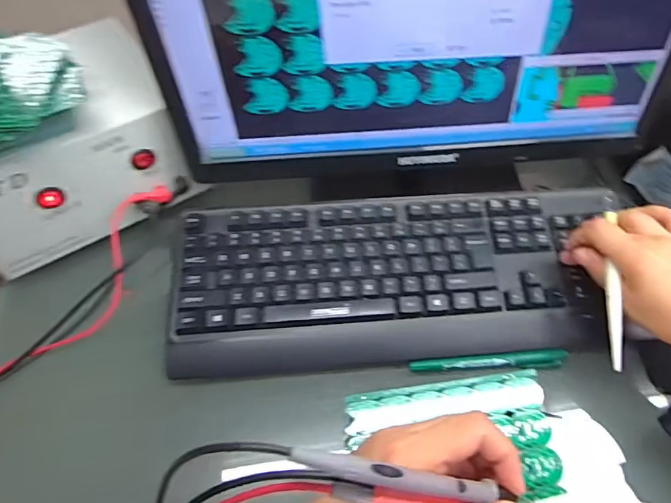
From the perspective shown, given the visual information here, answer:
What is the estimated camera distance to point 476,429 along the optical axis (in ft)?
0.77

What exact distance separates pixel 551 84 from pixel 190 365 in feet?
1.29

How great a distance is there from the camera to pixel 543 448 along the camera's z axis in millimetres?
281

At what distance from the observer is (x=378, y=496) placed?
215 mm

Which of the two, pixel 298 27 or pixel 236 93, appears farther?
pixel 236 93

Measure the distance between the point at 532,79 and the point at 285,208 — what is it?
25.1cm

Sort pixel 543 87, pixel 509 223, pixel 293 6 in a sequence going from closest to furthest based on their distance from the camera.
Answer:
pixel 293 6, pixel 543 87, pixel 509 223

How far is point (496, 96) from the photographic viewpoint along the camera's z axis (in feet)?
1.39

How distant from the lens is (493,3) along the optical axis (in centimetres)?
36.6

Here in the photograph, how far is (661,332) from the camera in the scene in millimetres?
343

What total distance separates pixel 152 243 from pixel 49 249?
88mm

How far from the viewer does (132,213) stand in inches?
19.29

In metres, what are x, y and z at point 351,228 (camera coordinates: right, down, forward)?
(0.017, -0.020, 0.462)

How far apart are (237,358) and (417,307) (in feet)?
0.53

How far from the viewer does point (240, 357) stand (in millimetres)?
434

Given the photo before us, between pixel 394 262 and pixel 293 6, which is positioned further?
pixel 394 262

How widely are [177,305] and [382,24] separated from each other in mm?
286

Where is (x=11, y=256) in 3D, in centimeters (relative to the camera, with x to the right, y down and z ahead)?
(-28.3, 0.6, 47.3)

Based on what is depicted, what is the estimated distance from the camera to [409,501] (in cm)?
21.8

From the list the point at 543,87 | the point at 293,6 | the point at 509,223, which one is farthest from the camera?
the point at 509,223

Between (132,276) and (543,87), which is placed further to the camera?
(132,276)

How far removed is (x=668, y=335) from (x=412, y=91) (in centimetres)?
28.3

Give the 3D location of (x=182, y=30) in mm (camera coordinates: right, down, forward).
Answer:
(-109, -161, 382)
